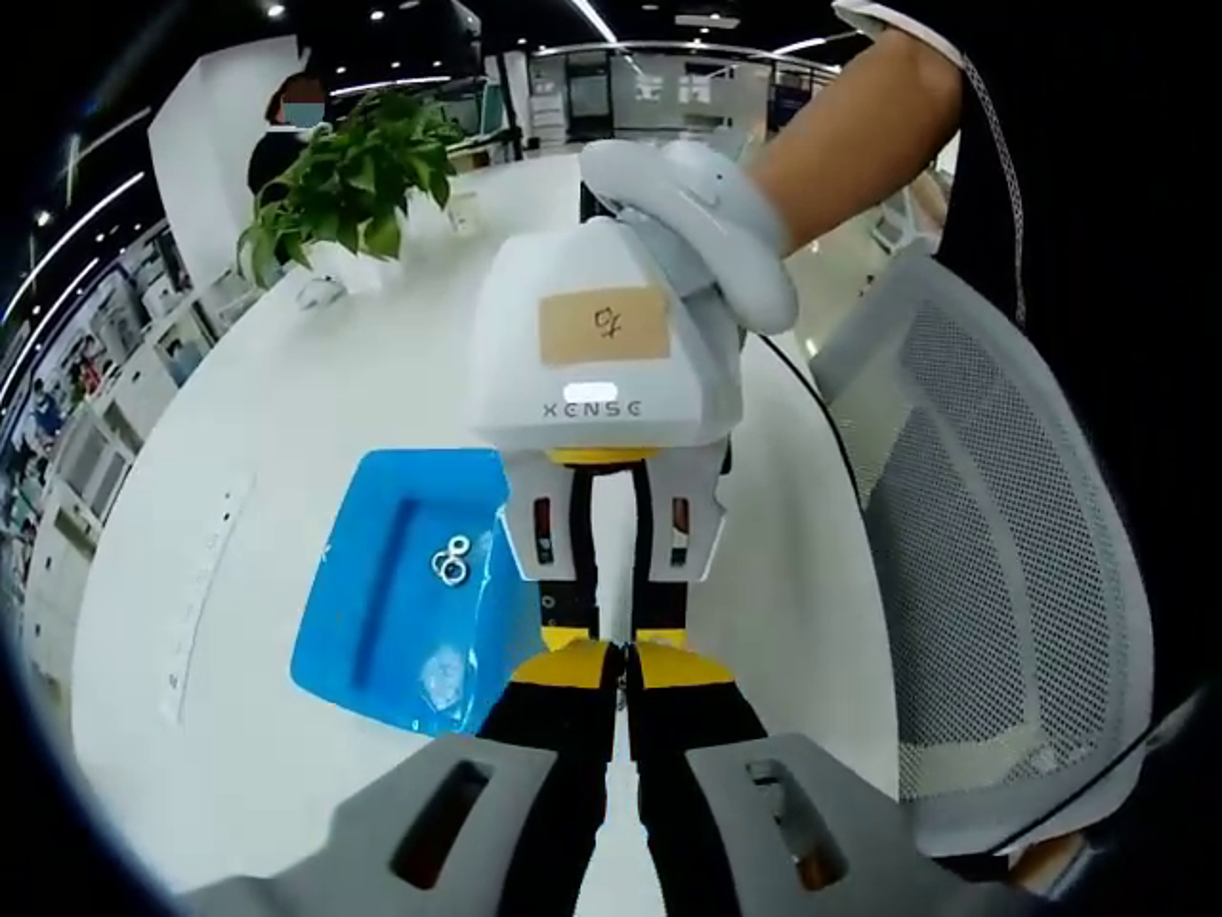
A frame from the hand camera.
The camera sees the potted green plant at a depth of thirty-six centimetres.
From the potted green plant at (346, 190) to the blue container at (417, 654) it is fifty-seven centimetres.
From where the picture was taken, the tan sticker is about eight centimetres away.
